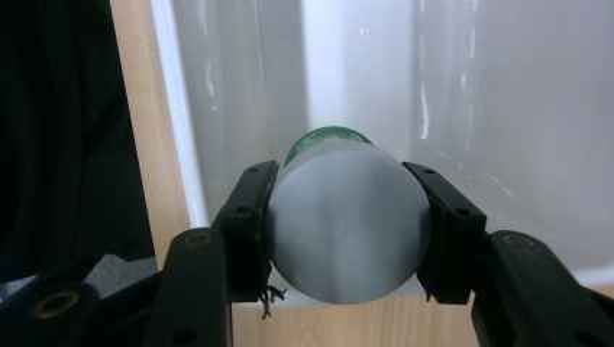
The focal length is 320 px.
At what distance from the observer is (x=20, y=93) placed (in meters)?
0.242

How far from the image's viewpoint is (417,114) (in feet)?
0.764

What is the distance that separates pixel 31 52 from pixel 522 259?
1.097 feet

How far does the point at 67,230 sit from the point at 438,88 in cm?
33.8

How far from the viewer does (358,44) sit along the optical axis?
0.219m

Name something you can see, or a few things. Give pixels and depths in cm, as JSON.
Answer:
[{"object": "box wall", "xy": [507, 109], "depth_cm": 23.2}]

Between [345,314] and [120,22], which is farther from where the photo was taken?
[345,314]

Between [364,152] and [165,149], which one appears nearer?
[364,152]

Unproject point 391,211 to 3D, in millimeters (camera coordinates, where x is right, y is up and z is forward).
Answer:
(22, -10, 80)

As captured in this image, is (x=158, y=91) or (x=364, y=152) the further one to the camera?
(x=158, y=91)

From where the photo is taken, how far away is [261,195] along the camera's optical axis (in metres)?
0.085

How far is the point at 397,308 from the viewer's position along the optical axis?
280 millimetres

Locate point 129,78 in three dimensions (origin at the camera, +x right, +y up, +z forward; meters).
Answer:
(-0.128, 0.068, 0.226)

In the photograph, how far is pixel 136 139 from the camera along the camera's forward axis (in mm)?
238

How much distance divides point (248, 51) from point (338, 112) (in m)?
0.076

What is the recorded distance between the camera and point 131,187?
11.15 inches

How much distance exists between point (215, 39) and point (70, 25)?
141 millimetres

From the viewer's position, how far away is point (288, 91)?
227 millimetres
